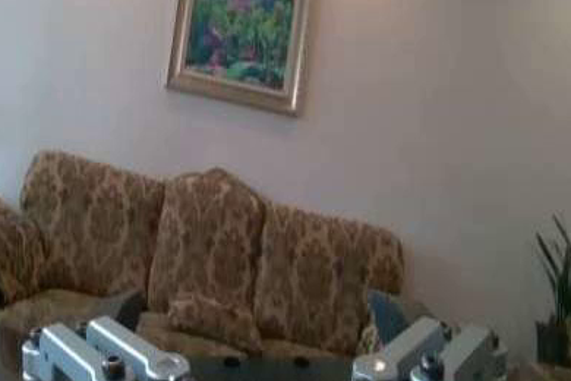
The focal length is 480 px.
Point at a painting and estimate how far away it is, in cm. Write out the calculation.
Pixel: (237, 47)
Edge pixels: (177, 23), (303, 40)
Size in pixels = √((303 − 177)² + (40 − 23)²) = 127 px
True size ≈ 76.8 cm
Depth = focal length × true size ÷ size in pixels = 480 × 76.8 ÷ 127 = 290.3 cm
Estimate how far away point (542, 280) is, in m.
2.784
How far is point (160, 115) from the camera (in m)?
2.873
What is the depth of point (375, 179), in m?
2.836
